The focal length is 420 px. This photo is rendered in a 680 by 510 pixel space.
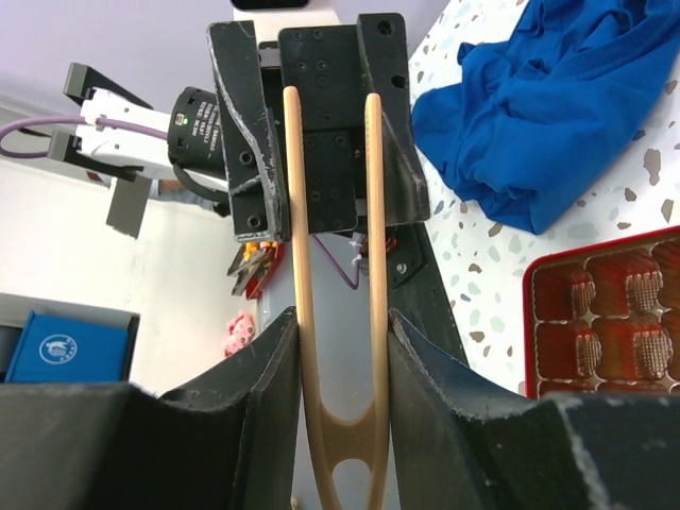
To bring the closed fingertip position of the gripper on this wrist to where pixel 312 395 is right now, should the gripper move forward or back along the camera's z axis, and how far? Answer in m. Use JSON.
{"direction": "back", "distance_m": 0.022}

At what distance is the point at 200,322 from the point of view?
2.512 metres

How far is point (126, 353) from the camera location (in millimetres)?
2271

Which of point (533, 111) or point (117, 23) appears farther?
point (117, 23)

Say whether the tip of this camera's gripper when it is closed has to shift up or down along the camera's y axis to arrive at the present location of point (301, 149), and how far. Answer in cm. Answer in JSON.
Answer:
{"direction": "up", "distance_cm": 5.4}

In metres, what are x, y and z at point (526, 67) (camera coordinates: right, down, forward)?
(0.164, -0.179, 0.381)

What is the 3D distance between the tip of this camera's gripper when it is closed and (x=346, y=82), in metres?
0.116

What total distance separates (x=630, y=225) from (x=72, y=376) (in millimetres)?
2478

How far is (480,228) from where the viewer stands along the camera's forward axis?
46.4 centimetres

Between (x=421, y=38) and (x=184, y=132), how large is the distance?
533mm

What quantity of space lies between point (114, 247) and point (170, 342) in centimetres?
67.8

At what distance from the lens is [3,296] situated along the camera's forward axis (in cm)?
212.4

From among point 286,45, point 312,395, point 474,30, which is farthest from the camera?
point 474,30

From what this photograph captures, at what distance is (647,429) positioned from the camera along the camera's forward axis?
32 mm

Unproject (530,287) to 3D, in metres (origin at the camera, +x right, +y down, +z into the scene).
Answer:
(0.145, 0.021, 0.332)

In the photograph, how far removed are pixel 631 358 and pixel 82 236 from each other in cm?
277.8

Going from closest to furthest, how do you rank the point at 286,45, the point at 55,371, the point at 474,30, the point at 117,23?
the point at 286,45, the point at 474,30, the point at 117,23, the point at 55,371

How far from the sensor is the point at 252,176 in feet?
0.591

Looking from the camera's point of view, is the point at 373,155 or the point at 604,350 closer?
the point at 373,155

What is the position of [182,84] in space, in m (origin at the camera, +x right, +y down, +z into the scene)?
(-0.282, -0.300, 0.704)

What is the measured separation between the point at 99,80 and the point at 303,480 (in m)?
0.627

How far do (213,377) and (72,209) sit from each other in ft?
9.529

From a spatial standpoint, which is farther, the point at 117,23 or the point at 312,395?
the point at 117,23

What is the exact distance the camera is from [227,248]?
2.838 meters

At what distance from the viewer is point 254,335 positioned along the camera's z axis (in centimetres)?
212.5

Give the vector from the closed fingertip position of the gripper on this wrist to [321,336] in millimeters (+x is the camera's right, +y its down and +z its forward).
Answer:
(-46, 113, 586)

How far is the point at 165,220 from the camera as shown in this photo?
2716 mm
